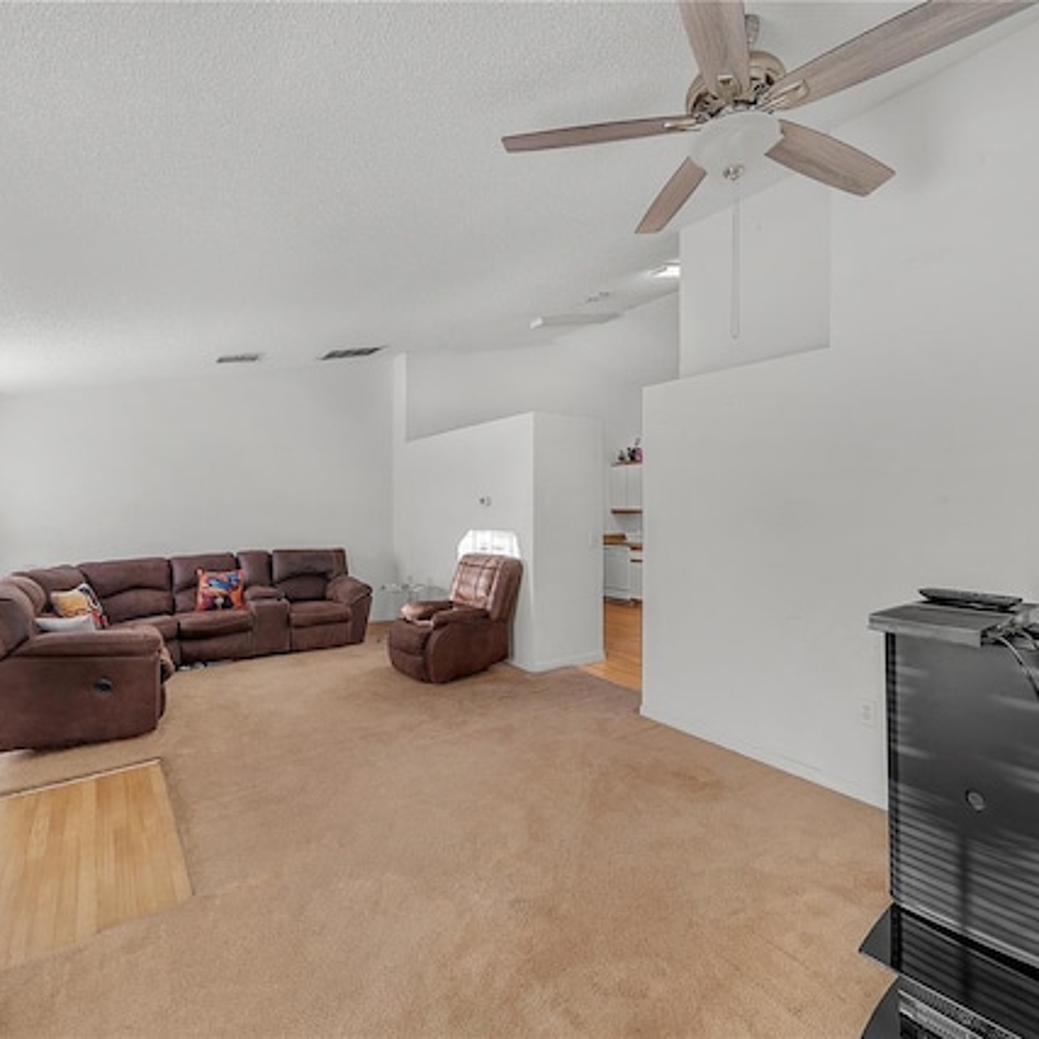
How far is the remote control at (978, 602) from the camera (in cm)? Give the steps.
Edges: (919, 594), (1024, 606)
Real span across the view ≈ 25.3 cm
Apparent span = √((1024 - 919)² + (606 - 594)²) = 106 px
Focal length ≈ 630 px
Depth = focal length × real span / apparent span = 630 × 25.3 / 106 = 150.4 cm
